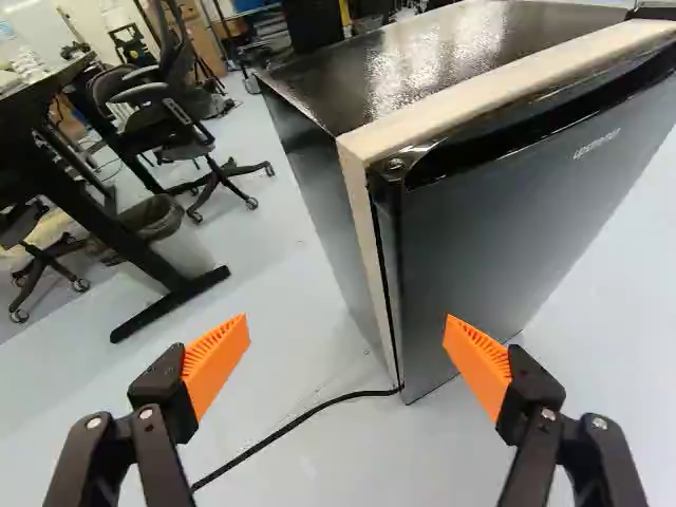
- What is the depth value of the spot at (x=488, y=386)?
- ~12.9 centimeters
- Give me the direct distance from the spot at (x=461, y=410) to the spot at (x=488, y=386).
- ~69.2 centimeters
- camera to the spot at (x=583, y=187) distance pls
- ~29.4 centimeters
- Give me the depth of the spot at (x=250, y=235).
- ~132.4 centimeters
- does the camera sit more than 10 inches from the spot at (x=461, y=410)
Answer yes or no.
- yes
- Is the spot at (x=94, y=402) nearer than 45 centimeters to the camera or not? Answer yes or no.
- no
